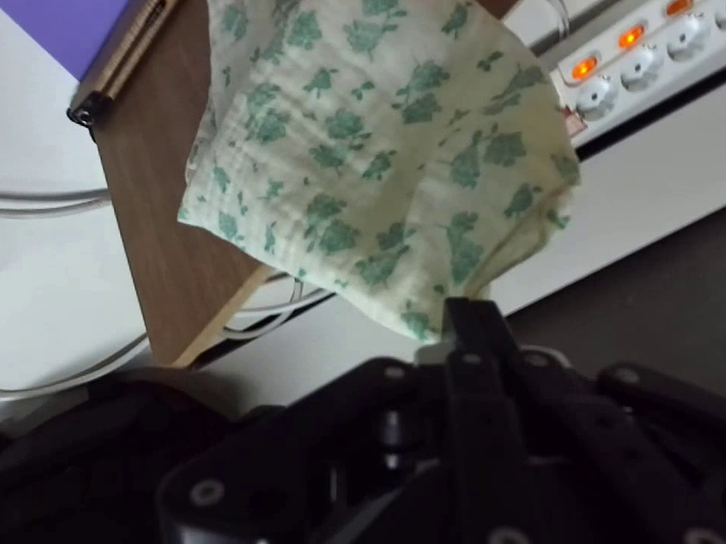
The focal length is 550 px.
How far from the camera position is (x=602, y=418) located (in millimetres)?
97

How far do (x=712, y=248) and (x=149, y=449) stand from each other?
26.41 inches

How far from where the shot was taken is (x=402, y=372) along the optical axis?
12.0 centimetres

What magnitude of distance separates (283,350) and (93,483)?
0.827 ft

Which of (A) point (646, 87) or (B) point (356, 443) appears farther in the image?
(A) point (646, 87)

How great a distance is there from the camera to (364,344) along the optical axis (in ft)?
2.27

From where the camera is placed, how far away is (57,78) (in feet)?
1.45

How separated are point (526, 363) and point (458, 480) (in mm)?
52

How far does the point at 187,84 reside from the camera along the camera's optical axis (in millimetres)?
361

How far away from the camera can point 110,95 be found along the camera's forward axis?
41.2 cm

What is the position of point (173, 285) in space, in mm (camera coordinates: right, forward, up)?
(-108, 320, -8)

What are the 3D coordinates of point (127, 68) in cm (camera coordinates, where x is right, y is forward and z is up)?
(-16.9, 40.3, 14.7)

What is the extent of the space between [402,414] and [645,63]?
1.588 ft

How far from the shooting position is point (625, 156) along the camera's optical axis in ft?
1.82

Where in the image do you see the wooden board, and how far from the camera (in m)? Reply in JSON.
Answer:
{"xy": [150, 227], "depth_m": 0.351}

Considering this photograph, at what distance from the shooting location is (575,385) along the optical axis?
0.12m

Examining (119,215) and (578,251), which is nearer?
(119,215)

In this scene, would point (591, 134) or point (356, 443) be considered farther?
point (591, 134)
